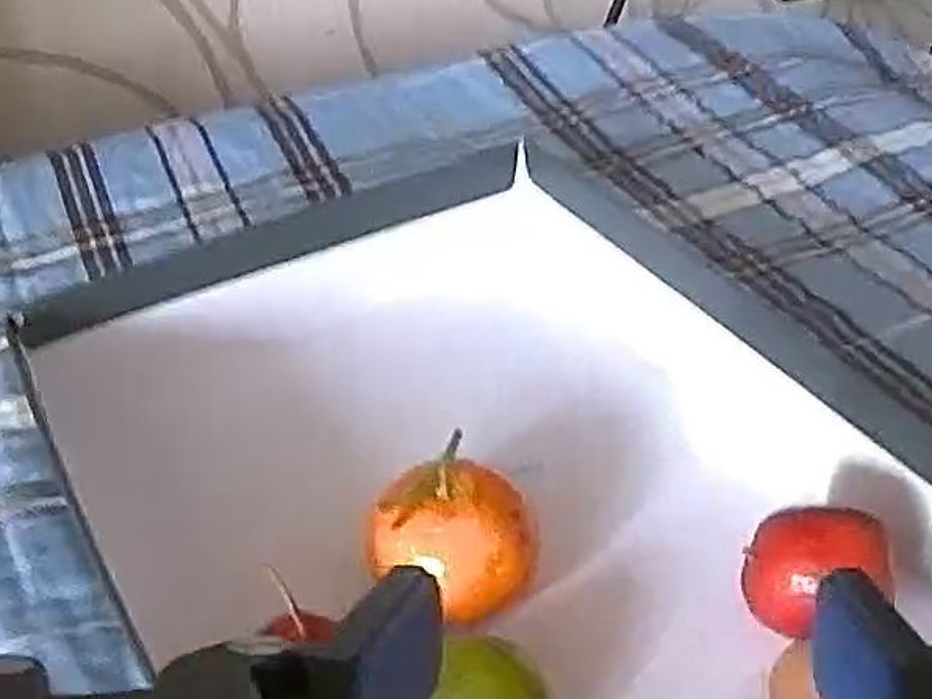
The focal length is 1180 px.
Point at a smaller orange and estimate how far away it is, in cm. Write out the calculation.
Pixel: (454, 523)
Endpoints: (392, 481), (515, 596)
Size in pixels = sqrt((515 - 392)^2 + (596 - 481)^2) = 168 px
True size: about 3.7 cm
Distance from the camera = focal length * true size / size in pixels = 1180 * 3.7 / 168 = 26.0 cm
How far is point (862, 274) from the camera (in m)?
0.393
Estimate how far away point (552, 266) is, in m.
0.364
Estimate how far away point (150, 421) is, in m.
0.298
